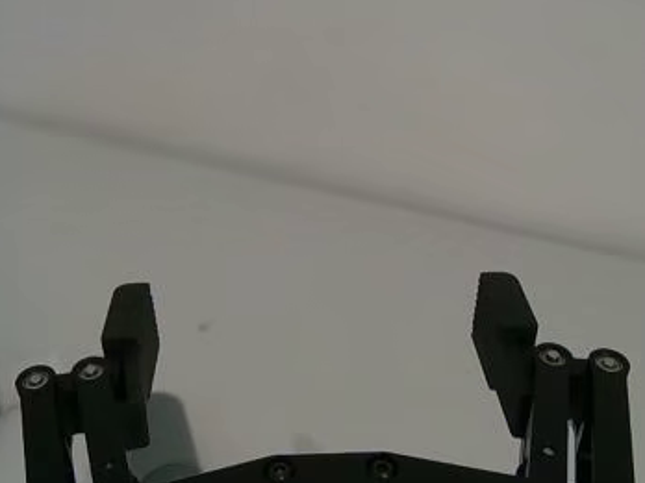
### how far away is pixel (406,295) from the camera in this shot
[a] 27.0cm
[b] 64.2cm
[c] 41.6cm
[c] 41.6cm

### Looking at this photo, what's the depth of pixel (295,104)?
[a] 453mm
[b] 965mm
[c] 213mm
[a] 453mm

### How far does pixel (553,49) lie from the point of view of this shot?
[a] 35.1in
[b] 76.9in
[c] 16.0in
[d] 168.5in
[c] 16.0in

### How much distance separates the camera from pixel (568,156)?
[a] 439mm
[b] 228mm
[a] 439mm

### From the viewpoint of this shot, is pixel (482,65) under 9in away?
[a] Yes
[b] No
[b] No

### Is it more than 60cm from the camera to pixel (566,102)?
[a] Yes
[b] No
[b] No

